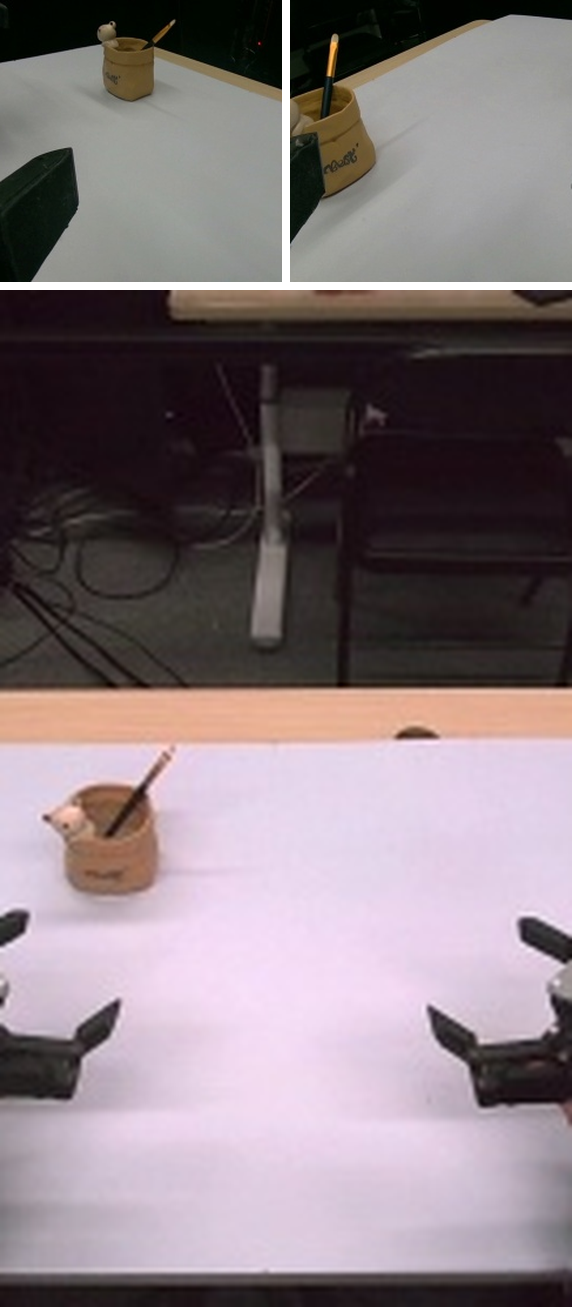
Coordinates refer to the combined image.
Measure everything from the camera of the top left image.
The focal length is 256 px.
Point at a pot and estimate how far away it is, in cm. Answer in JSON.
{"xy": [128, 68], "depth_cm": 36.6}
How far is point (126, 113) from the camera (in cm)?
36.6
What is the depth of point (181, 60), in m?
0.623
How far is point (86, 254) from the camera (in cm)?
19.2
